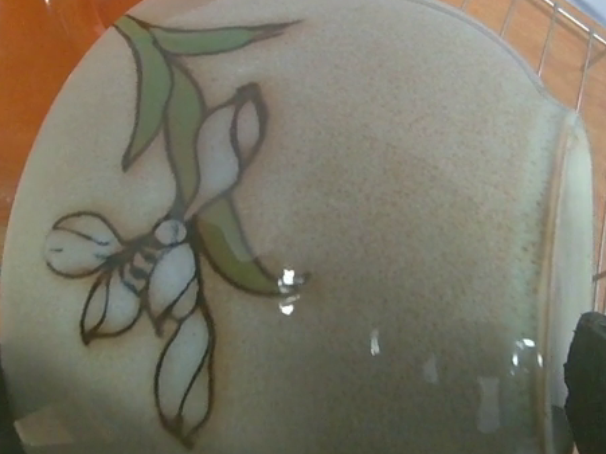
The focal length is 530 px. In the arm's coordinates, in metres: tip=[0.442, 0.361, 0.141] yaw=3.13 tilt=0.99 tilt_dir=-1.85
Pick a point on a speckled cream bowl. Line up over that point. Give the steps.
Speckled cream bowl: pixel (297, 251)
Spot straight below the gripper: (326, 340)
Offset right in the picture ≈ -0.017 m
Offset up in the picture ≈ 0.005 m
Picture right, in the arm's axes = (cos(yaw), sin(yaw)) = (cos(3.13), sin(3.13)) = (-1.000, 0.012)
Picture up, in the arm's axes = (-sin(yaw), cos(yaw)) = (-0.012, -1.000)
Move = offset right × picture right + offset up × picture up = -0.017 × (-1.000, 0.012) + 0.005 × (-0.012, -1.000) = (0.017, -0.005) m
Target = tip + move = (0.442, 0.361) + (0.017, -0.005) = (0.459, 0.356) m
Distance to move = √(0.017² + (-0.005)²) = 0.018 m
Lined up before moving (within 0.02 m)? 0.018 < 0.02, so yes
